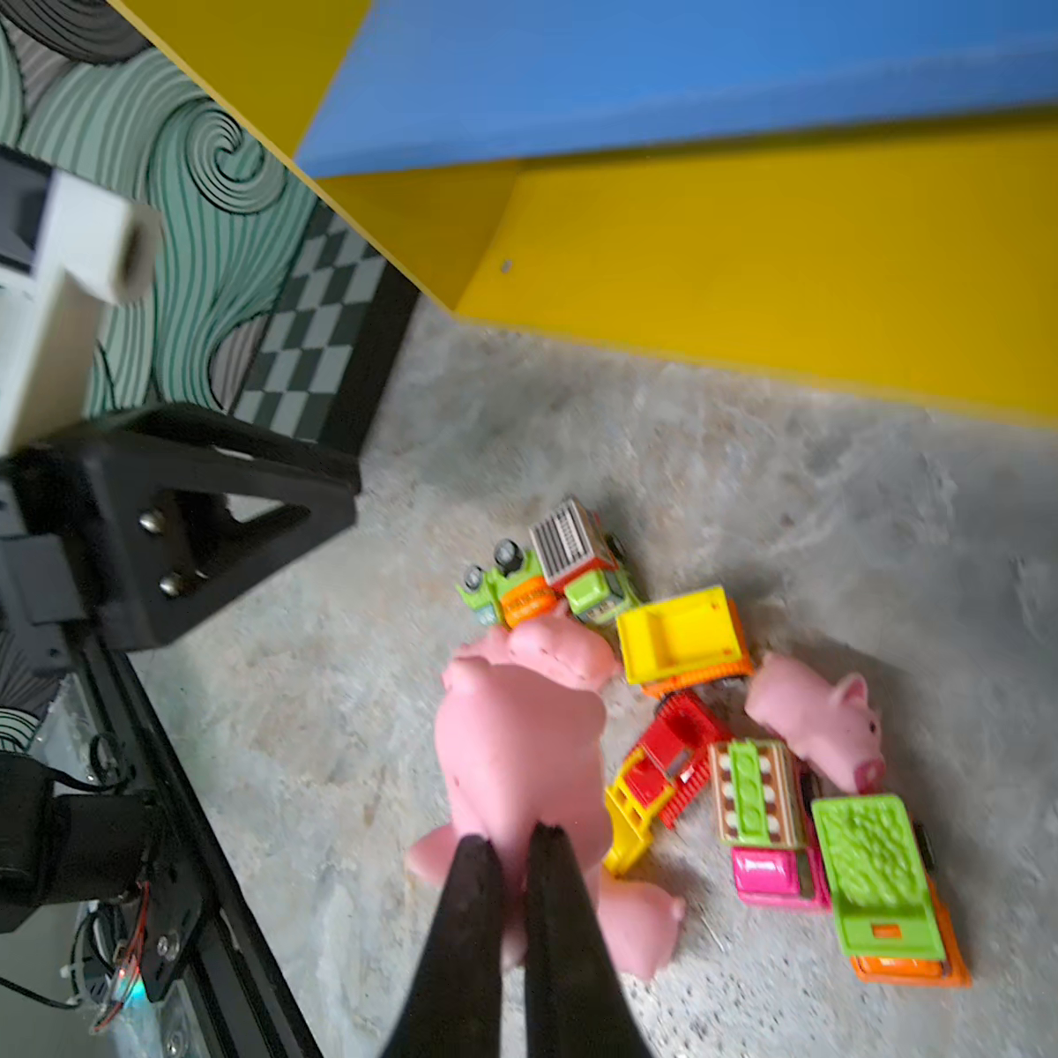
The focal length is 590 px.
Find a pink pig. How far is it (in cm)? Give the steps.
Position in the image: (819, 714)
Edge pixels: (796, 755), (859, 675)
Size in pixels = √((859 − 796)² + (755 − 675)²) = 102 px
Real size ≈ 3.0 cm
Depth = focal length × real size / size in pixels = 590 × 3.0 / 102 = 17.4 cm
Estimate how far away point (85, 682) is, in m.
0.567
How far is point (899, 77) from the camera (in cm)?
12.0
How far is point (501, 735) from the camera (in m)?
0.090
